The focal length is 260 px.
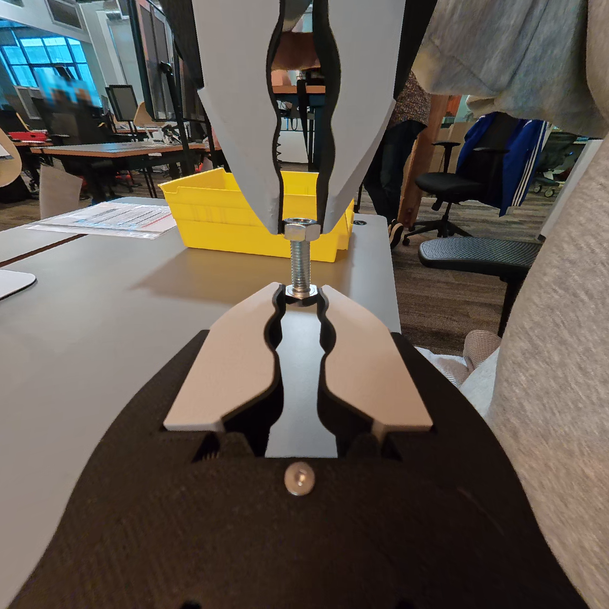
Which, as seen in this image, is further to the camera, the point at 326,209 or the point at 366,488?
the point at 326,209

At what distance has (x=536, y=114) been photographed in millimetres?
251

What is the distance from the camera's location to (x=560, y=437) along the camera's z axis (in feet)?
0.466

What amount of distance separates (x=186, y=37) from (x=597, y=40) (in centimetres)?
28.2

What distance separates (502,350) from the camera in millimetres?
165

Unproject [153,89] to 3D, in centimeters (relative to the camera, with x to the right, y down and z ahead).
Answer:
(-52.4, -74.4, 88.6)

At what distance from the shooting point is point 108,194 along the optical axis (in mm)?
2919

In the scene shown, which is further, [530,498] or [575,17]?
[575,17]

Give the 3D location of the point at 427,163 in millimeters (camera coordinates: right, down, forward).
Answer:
(1152, -1324, 2394)

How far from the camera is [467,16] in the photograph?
186 millimetres

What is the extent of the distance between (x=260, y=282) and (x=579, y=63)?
362 mm

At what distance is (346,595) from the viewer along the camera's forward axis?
3.7 cm

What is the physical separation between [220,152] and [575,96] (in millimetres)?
4215

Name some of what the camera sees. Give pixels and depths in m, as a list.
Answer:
- upright bolt (299,263): 0.124 m

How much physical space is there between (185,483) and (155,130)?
3.962 meters

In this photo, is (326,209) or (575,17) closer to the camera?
(326,209)

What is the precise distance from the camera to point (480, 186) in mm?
1891

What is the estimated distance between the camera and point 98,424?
0.616 ft
